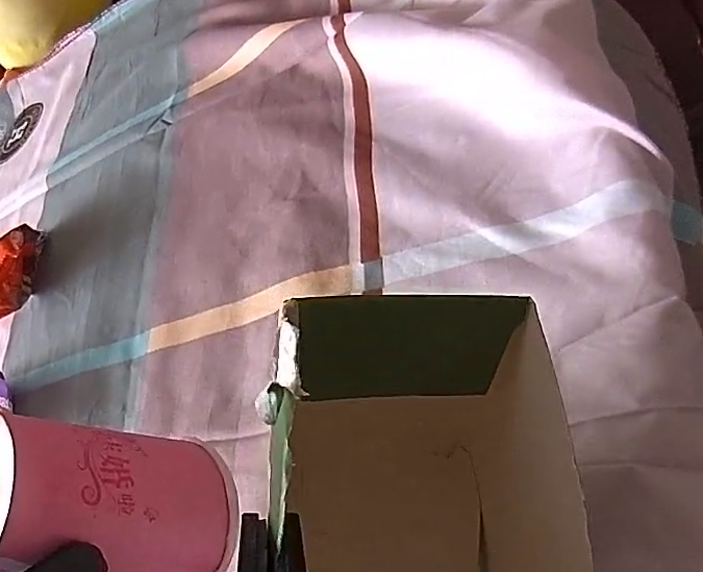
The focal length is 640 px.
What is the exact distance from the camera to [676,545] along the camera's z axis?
0.602 feet

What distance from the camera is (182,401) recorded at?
31.8cm

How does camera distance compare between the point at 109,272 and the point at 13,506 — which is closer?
the point at 13,506

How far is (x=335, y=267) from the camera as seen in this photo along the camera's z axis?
0.307 m

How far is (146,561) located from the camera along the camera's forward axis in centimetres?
17.7

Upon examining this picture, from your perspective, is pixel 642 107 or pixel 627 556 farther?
pixel 642 107

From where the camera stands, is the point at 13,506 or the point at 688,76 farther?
the point at 688,76

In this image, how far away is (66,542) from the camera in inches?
6.33

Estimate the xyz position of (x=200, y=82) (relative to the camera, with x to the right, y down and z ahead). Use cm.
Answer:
(-10.8, -15.4, 45.5)

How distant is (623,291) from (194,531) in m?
0.175

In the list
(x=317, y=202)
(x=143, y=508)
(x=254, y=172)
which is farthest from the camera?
(x=254, y=172)

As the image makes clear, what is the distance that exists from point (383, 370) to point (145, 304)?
0.242 metres

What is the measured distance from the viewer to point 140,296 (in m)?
0.376

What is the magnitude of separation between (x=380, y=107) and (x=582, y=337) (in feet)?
0.584

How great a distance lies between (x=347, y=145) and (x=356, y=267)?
8.0cm

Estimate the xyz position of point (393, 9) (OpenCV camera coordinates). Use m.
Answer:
(0.028, -0.165, 0.359)

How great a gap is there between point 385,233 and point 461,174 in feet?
0.151

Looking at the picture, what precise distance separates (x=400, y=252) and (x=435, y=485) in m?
0.136

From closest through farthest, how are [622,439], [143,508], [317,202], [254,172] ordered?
[143,508] < [622,439] < [317,202] < [254,172]

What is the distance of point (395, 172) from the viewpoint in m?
0.317

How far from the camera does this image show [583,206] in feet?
0.820

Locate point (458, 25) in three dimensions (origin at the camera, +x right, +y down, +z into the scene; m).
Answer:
(0.058, -0.135, 0.310)

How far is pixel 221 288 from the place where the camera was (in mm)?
343
